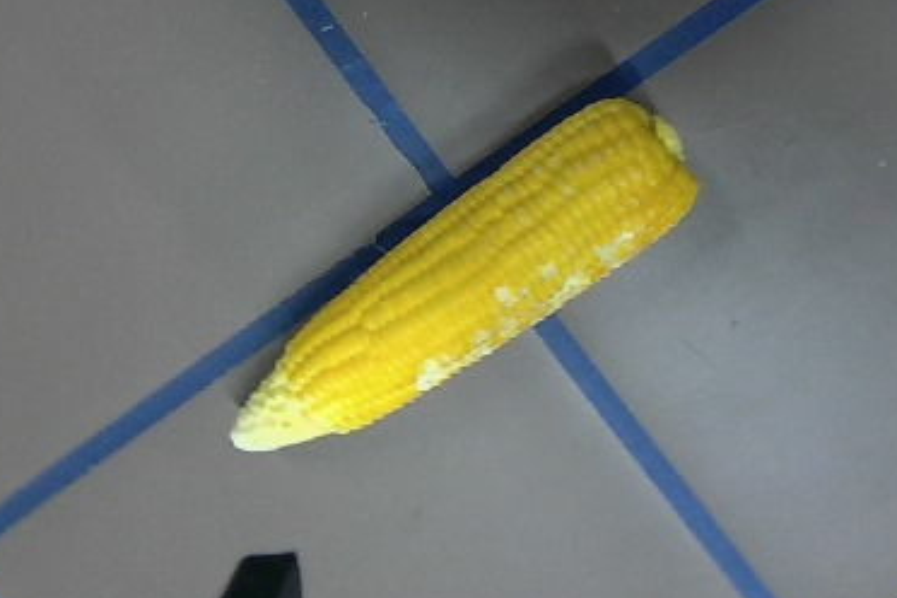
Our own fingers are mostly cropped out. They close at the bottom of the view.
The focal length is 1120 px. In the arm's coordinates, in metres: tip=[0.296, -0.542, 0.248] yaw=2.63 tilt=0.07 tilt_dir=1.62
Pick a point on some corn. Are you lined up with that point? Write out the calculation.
Corn: at (599, 189)
Spot straight below the gripper: (570, 248)
Offset right in the image ≈ 0.009 m
Offset up in the image ≈ 0.019 m
Image right, in the arm's axes = (cos(yaw), sin(yaw)) = (cos(2.63), sin(2.63)) = (-0.872, 0.490)
Image up, in the arm's axes = (-sin(yaw), cos(yaw)) = (-0.490, -0.872)
Move = offset right · image right + offset up · image up = 0.009 · (-0.872, 0.490) + 0.019 · (-0.490, -0.872) = (-0.017, -0.012) m
Target = tip + move = (0.296, -0.542) + (-0.017, -0.012) = (0.279, -0.554) m
Distance to move = √((-0.017)² + (-0.012)²) = 0.021 m
Lined up (within 0.02 m)? 0.021 ≥ 0.02, so no
